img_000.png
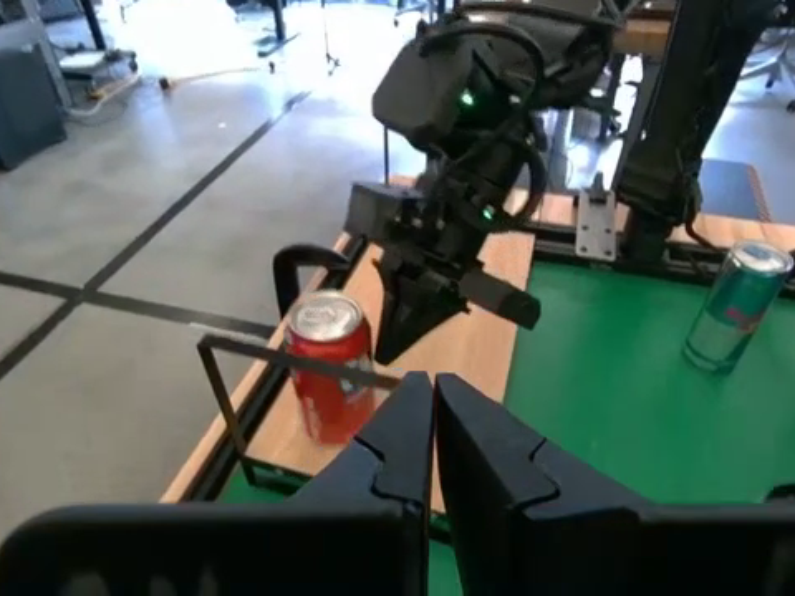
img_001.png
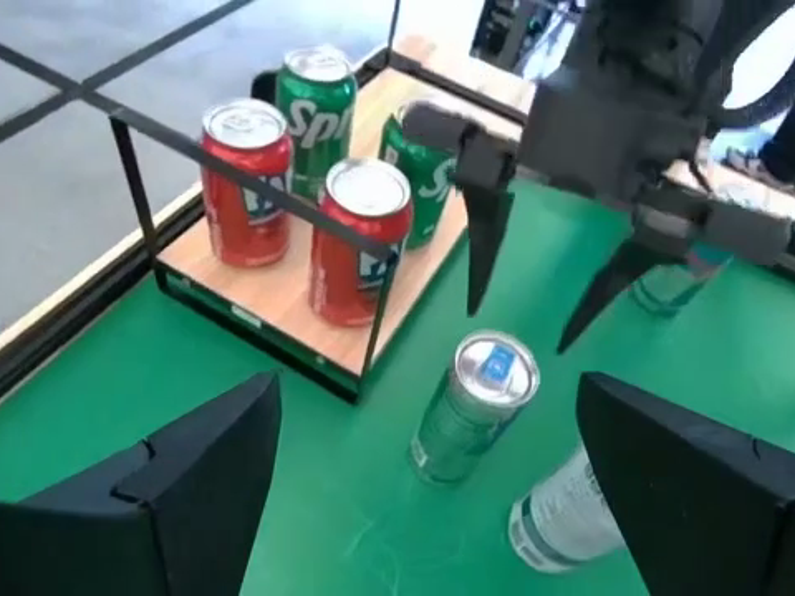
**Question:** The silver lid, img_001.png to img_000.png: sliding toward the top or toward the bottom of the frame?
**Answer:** toward the bottom

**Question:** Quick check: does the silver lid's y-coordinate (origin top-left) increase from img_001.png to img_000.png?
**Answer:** yes

